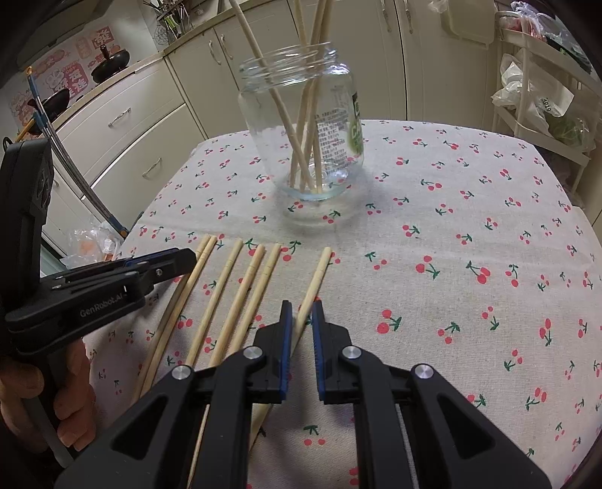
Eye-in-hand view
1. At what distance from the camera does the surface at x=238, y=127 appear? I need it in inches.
About 42.9 in from the camera.
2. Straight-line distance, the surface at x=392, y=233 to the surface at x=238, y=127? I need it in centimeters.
That's roughly 122.0 cm.
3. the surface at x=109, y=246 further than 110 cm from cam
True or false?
False
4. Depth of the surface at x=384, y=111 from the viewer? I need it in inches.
Its depth is about 29.4 in.
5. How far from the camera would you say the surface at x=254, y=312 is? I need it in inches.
I'd say 5.5 in.
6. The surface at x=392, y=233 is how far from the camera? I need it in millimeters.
Approximately 150 mm.
